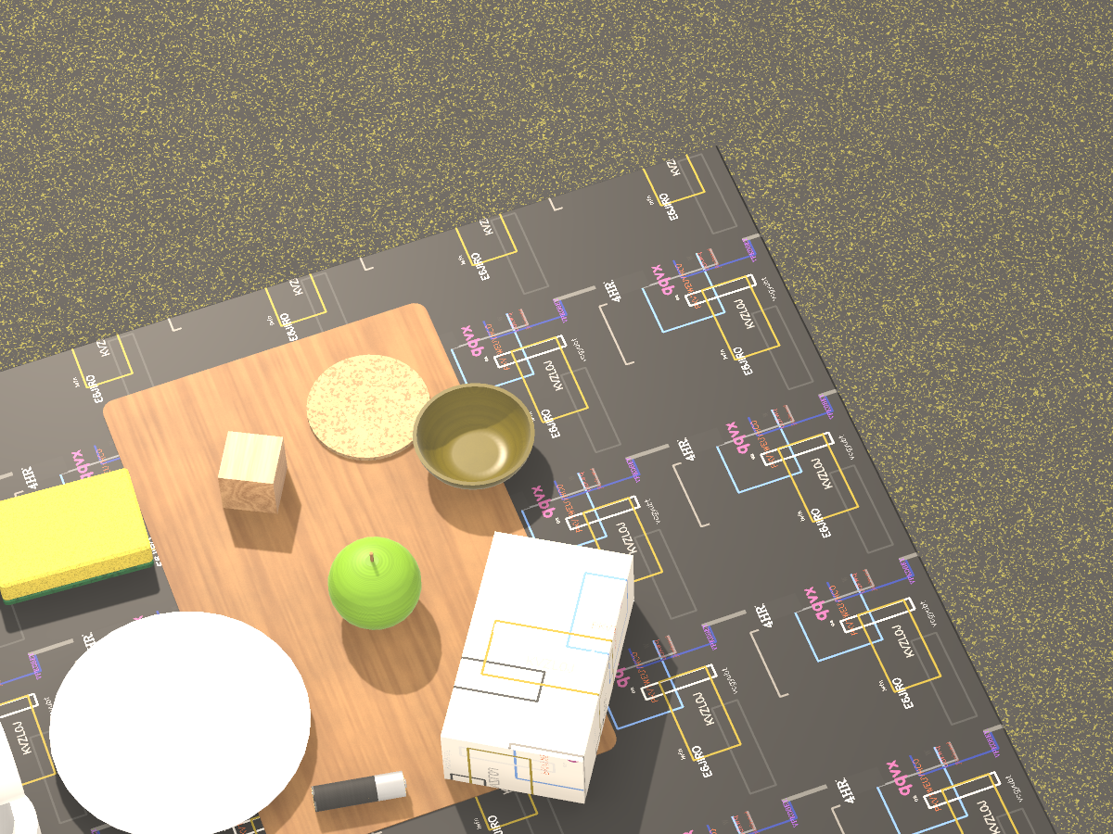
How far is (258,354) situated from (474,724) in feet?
1.31

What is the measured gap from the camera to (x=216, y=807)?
3.12 m

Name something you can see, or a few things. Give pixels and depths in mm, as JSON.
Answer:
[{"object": "plate", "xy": [180, 725], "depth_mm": 3170}, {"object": "bowl", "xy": [473, 435], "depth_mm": 3299}]

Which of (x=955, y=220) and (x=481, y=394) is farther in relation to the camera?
(x=955, y=220)

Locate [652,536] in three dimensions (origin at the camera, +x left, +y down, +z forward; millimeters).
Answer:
(-70, 87, 3253)

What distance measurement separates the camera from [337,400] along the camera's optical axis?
3319 millimetres

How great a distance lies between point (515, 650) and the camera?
10.269 ft

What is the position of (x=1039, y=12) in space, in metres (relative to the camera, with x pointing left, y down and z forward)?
(-0.465, -0.390, 4.288)

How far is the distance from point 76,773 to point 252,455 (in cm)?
27.5

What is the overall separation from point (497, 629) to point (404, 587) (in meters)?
0.08

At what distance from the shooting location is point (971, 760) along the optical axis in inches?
123.76

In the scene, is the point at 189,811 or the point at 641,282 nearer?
the point at 189,811

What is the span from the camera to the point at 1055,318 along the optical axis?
4.09 meters

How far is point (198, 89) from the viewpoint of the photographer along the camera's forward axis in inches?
167.82

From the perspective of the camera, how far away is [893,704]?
317.0 cm

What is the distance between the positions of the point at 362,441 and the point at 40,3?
116.6cm

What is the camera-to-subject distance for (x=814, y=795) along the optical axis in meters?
3.13

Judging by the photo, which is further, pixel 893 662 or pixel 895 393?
pixel 895 393
